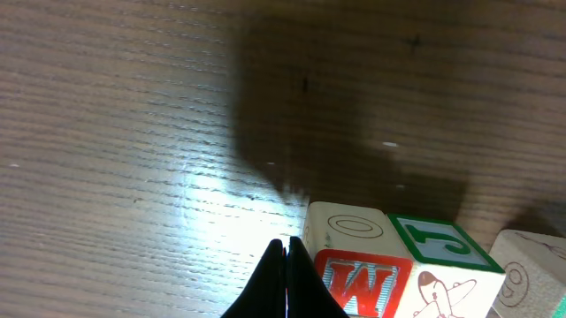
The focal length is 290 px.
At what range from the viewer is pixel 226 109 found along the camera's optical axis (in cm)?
10.3

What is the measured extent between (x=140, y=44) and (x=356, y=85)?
0.075 m

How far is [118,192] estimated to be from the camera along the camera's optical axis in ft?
0.376

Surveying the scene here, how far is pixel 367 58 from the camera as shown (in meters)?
0.096

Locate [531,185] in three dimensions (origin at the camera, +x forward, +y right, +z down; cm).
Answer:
(10.9, 9.7, 1.0)

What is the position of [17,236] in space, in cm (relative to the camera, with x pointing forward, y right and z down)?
(12.3, -11.4, 3.4)

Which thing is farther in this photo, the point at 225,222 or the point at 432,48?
the point at 225,222

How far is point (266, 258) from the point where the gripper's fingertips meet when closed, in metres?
0.020

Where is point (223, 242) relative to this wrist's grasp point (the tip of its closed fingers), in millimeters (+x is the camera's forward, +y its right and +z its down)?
(26, -24, 1)

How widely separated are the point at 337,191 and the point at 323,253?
0.107ft

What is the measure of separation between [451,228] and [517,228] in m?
0.032

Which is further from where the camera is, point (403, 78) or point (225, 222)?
point (225, 222)

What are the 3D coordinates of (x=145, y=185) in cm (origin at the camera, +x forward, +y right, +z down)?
(11.3, -5.3, 1.1)

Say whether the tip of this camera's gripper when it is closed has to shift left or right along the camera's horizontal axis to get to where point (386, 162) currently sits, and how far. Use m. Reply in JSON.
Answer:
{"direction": "right", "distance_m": 0.040}

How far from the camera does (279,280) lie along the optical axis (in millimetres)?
68

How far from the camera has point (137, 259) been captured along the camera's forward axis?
125 mm

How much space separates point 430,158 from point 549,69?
4.7 cm

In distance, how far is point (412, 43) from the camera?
0.094 meters

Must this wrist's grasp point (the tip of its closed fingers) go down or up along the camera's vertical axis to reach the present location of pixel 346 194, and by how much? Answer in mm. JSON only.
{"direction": "up", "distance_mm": 20}

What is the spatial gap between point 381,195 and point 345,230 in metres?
0.027

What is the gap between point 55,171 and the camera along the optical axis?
112 millimetres

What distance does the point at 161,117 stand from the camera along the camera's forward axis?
104 millimetres

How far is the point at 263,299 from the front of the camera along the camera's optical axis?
0.192 ft
